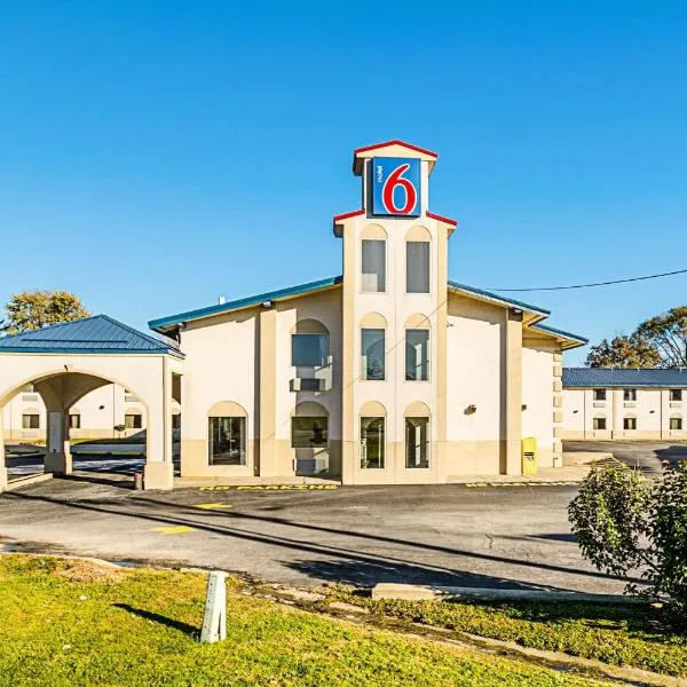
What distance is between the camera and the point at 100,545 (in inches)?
616

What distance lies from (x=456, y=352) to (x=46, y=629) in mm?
23620

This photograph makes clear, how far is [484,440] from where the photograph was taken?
30.3m

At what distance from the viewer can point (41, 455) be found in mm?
42656

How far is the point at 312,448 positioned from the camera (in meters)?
29.7

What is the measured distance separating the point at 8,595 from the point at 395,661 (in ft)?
21.4

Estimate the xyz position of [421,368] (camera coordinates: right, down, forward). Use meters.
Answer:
(3.53, 1.11, 29.08)

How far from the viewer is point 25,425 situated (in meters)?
56.8

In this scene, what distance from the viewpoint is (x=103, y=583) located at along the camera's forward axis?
456 inches

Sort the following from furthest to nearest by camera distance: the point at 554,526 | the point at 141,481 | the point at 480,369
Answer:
the point at 480,369, the point at 141,481, the point at 554,526

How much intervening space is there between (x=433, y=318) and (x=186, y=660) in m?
22.4

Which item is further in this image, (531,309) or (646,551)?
(531,309)

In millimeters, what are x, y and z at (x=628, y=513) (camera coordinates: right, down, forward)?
(4615, 2758, 10477)

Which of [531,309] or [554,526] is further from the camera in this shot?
[531,309]

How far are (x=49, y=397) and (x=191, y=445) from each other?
23.8 feet

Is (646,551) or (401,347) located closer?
(646,551)

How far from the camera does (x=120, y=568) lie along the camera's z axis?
1273 cm

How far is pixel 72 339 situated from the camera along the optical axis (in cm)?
2625

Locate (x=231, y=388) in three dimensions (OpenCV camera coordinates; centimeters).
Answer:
(-510, 207, 2953)

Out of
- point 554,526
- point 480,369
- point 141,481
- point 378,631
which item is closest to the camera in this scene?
point 378,631

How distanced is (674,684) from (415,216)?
23172mm

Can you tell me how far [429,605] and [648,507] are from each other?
3.88m

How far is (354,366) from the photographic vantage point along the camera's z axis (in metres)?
28.8
